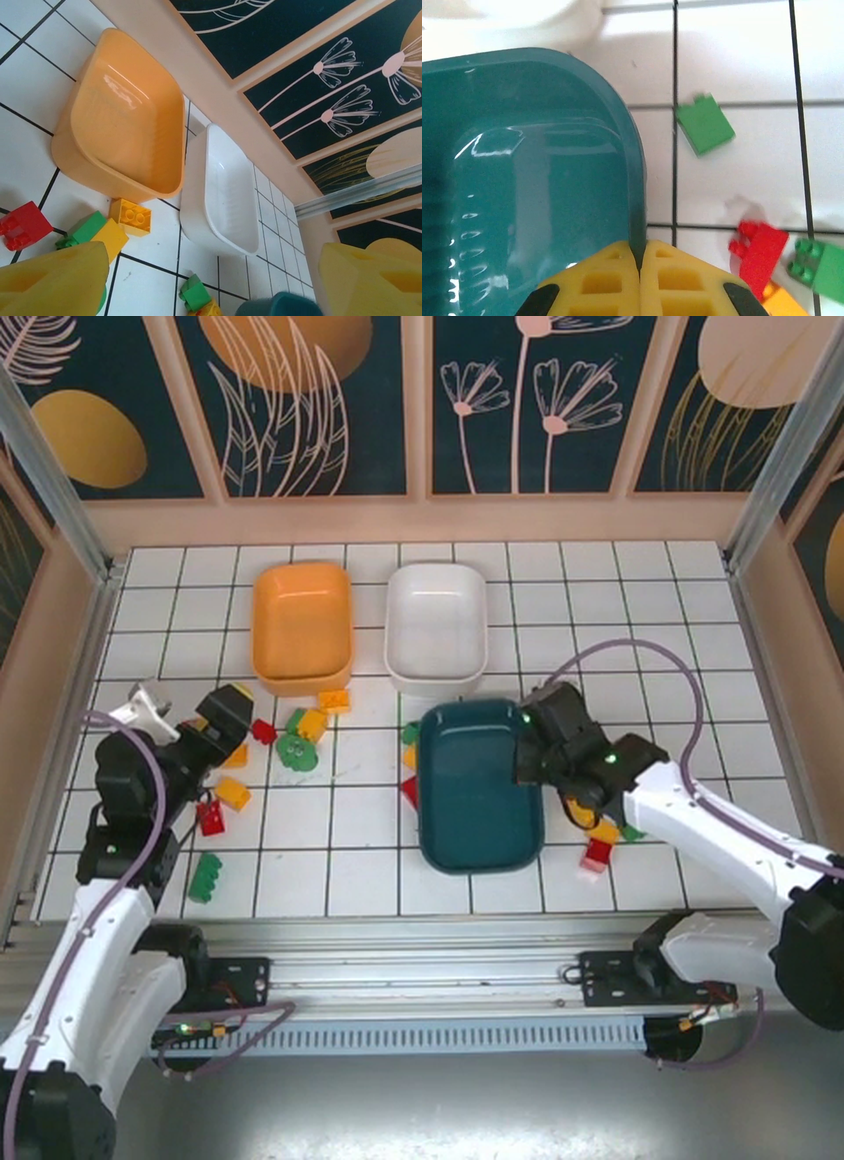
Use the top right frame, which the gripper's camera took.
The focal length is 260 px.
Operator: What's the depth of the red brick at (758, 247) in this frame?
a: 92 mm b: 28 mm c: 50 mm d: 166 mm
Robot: d
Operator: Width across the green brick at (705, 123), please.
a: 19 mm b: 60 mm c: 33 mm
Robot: c
